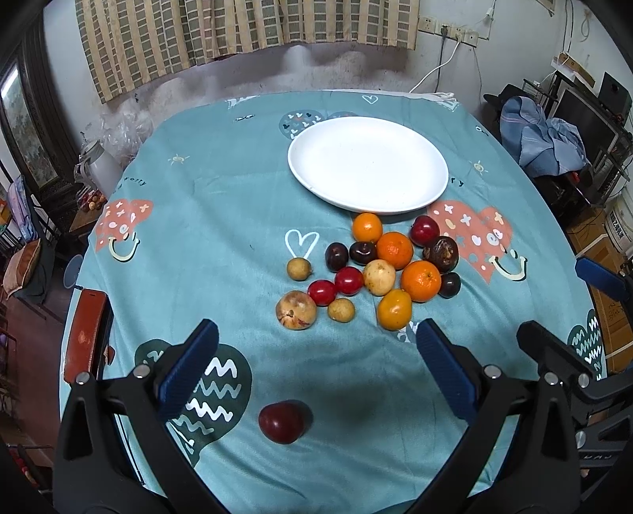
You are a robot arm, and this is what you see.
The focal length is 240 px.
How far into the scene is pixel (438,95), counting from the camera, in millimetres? 558 mm
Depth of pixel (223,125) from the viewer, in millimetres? 477 mm
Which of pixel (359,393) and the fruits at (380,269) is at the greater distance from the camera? the fruits at (380,269)
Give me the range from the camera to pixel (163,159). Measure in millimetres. 419 mm
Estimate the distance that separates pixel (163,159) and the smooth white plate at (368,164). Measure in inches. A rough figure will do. 16 in
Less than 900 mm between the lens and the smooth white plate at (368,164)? yes
